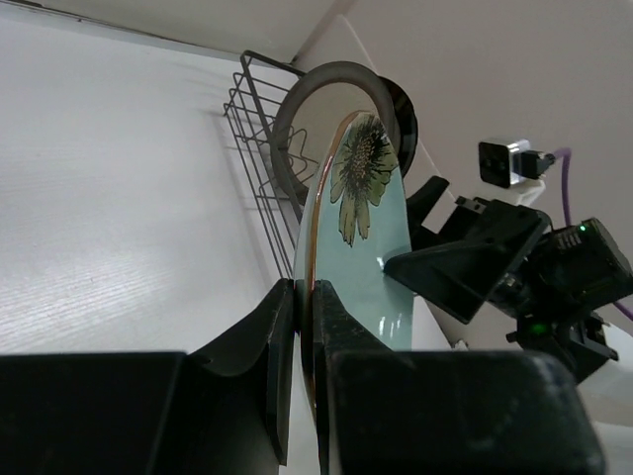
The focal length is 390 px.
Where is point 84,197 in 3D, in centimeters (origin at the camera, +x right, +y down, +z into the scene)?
(-25.2, -4.9, 41.1)

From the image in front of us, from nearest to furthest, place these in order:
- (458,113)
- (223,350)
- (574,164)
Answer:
(223,350), (574,164), (458,113)

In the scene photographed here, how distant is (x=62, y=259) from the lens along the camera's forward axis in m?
0.37

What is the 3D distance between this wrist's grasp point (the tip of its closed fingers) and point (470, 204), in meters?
0.27

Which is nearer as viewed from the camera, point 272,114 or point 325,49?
point 272,114

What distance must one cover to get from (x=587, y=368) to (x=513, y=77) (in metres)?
0.51

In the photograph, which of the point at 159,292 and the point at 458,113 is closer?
the point at 159,292

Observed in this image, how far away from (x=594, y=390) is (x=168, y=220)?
0.50 meters

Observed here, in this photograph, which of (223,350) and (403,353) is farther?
(223,350)

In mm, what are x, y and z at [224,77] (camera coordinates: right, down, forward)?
(-169, -292, 681)

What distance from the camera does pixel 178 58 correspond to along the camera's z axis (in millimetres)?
621

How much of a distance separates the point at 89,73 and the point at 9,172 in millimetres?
190

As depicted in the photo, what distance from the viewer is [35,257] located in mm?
354

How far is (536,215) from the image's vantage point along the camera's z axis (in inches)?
11.24

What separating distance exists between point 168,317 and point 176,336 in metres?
0.02

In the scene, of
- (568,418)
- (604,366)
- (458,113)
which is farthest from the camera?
(458,113)

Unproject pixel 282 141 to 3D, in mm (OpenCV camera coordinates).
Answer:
(-59, -162, 614)

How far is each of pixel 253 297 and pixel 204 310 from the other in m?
0.08

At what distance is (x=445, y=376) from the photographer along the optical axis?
33 millimetres

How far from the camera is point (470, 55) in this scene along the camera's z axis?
69.6 cm

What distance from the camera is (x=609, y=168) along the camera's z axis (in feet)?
2.00

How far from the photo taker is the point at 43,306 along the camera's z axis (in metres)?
0.34

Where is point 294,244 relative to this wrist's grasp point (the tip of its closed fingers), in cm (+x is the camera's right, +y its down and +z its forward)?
(-3.3, -1.3, 45.6)

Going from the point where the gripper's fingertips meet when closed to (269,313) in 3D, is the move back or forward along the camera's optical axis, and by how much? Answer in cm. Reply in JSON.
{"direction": "back", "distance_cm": 4.5}

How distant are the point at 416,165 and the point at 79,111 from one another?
23.56 inches

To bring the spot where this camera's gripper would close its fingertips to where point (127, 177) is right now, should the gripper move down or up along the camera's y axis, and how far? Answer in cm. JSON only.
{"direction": "up", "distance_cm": 9.4}

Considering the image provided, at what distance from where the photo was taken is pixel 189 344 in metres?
0.42
